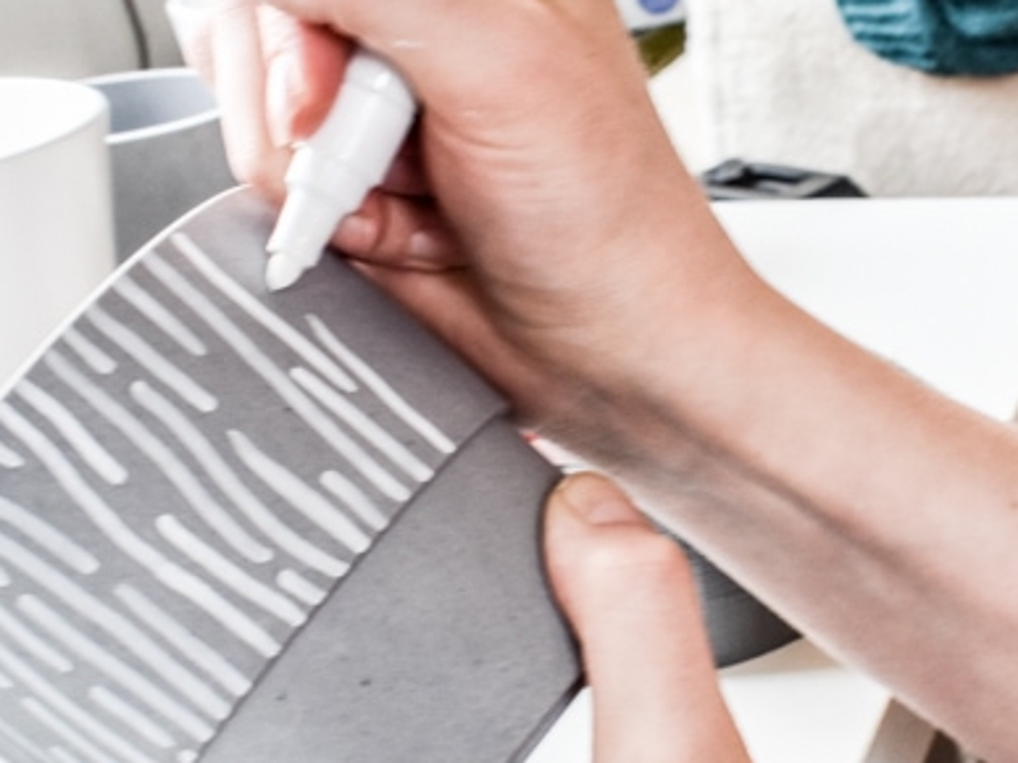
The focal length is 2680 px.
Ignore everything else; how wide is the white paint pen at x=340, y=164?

17mm

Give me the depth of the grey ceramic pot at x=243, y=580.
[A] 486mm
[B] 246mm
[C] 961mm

A

